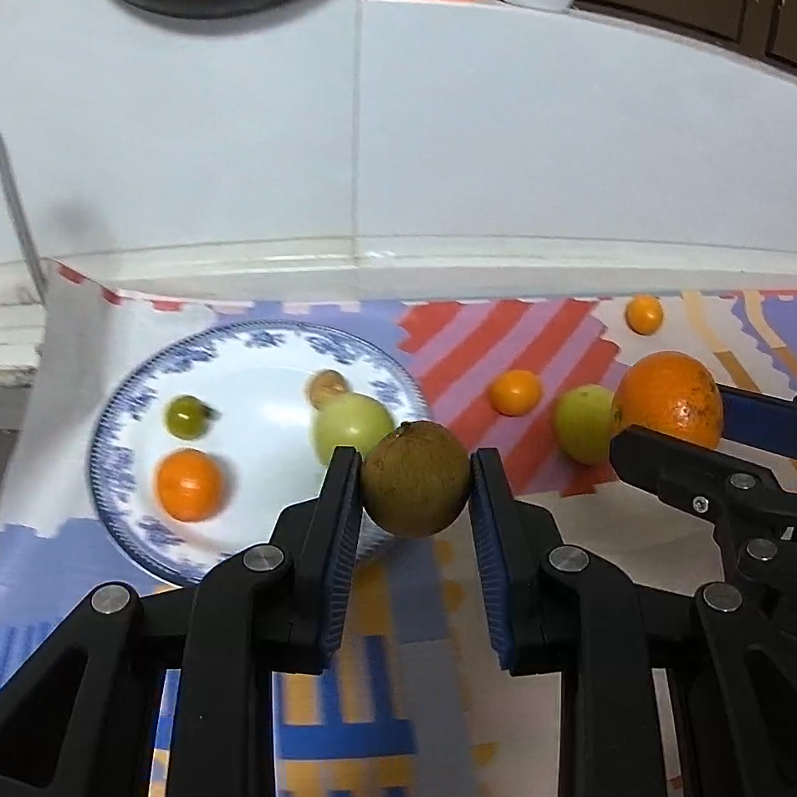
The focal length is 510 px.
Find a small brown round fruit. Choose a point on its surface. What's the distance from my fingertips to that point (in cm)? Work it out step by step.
Where the fingertips would meet: at (413, 466), depth ≈ 13.1 cm
Small brown round fruit: at (413, 475), depth ≈ 10.4 cm
Ahead = object depth − fingertip depth = 10.4 − 13.1 = -2.7 cm
Right of the fingertips ≈ 0.0 cm
Down from the fingertips ≈ -0.5 cm
Straight-line distance = √(ahead² + right² + down²) = √((-2.7)² + 0.0² + (-0.5)²) = 2.7 cm
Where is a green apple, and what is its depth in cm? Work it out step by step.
Pixel: (353, 419)
Edge pixels: (312, 434), (392, 415)
Apparent span = √((392 − 312)² + (434 − 415)²) = 82 px
Actual span ≈ 4.5 cm
Distance from the camera = focal length × actual span ÷ apparent span = 510 × 4.5 ÷ 82 = 28.0 cm
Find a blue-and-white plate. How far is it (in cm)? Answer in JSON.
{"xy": [251, 370], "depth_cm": 35.4}
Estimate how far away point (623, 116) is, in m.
0.36
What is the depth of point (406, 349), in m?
0.39
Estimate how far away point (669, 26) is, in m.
0.36
